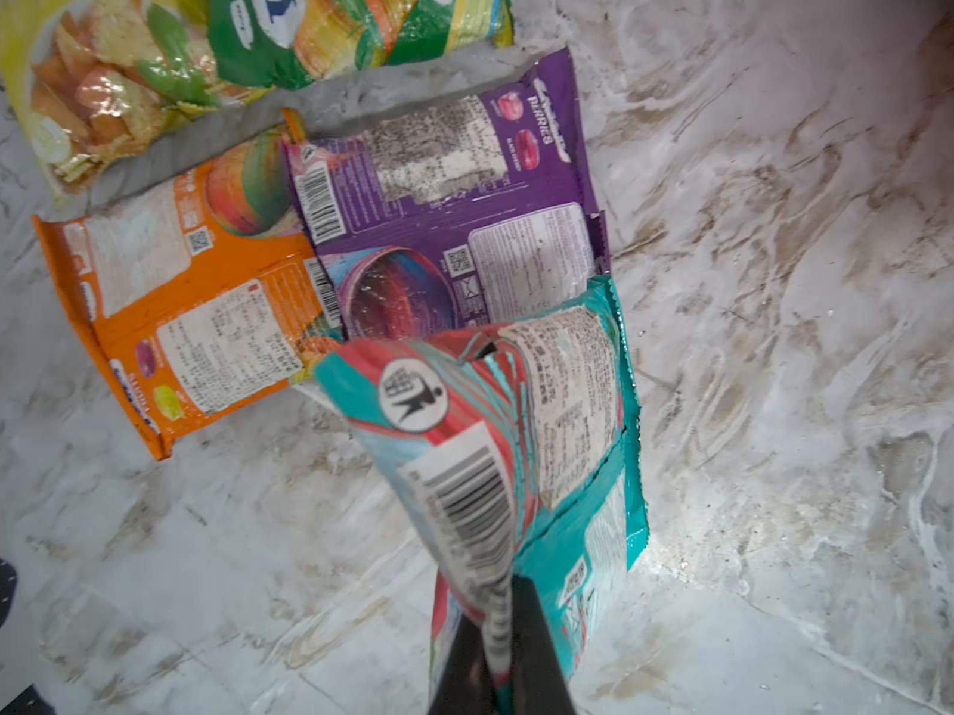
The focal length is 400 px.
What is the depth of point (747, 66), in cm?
21.9
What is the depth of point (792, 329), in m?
0.221
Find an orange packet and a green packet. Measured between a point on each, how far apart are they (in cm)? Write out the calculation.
Orange packet: at (196, 296), depth ≈ 20.0 cm
Green packet: at (284, 43), depth ≈ 20.0 cm
Difference in the image plane ≈ 12.6 cm
Depth difference = 20.0 − 20.0 = 0.0 cm
Straight-line distance = √(difference in the image plane² + depth difference²) = √(12.6² + 0.0²) = 12.6 cm
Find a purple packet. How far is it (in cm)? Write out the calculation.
Pixel: (454, 219)
Edge pixels: (322, 262), (587, 167)
Size in pixels = √((587 − 322)² + (262 − 167)²) = 282 px
Physical size ≈ 13.6 cm
Depth = focal length × physical size / size in pixels = 400 × 13.6 / 282 = 19.3 cm
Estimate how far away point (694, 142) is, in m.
0.222
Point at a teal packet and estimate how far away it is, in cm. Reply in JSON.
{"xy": [510, 408], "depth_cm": 8.4}
